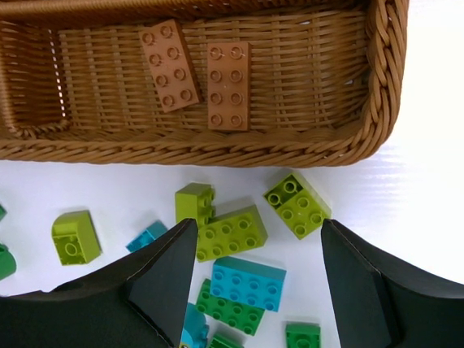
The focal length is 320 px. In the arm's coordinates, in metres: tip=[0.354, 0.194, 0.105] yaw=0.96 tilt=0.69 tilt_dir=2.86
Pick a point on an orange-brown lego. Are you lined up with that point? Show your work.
Orange-brown lego: pixel (163, 42)
Spot straight below the gripper: (293, 180)
Offset right in the picture ≈ -0.099 m
Offset up in the picture ≈ 0.103 m
Picture right, in the arm's axes = (cos(yaw), sin(yaw)) = (cos(0.96), sin(0.96)) = (0.574, 0.819)
Picture up, in the arm's axes = (-sin(yaw), cos(yaw)) = (-0.819, 0.574)
Move = offset right × picture right + offset up × picture up = -0.099 × (0.574, 0.819) + 0.103 × (-0.819, 0.574) = (-0.141, -0.022) m
New position = tip + move = (0.354, 0.194) + (-0.141, -0.022) = (0.213, 0.172) m
Length of the move = √((-0.141)² + (-0.022)²) = 0.143 m
Lined up (within 0.02 m)? 0.143 ≥ 0.02, so no
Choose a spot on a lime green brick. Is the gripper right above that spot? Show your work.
Lime green brick: pixel (75, 239)
Spot straight below the gripper: (293, 180)
Offset right in the picture ≈ -0.209 m
Offset up in the picture ≈ -0.067 m
Picture right, in the arm's axes = (cos(yaw), sin(yaw)) = (cos(0.96), sin(0.96)) = (0.574, 0.819)
Picture up, in the arm's axes = (-sin(yaw), cos(yaw)) = (-0.819, 0.574)
Move = offset right × picture right + offset up × picture up = -0.209 × (0.574, 0.819) + (-0.067) × (-0.819, 0.574) = (-0.065, -0.210) m
New position = tip + move = (0.354, 0.194) + (-0.065, -0.210) = (0.289, -0.016) m
Length of the move = √((-0.065)² + (-0.210)²) = 0.220 m
Lined up (within 0.02 m)? 0.220 ≥ 0.02, so no
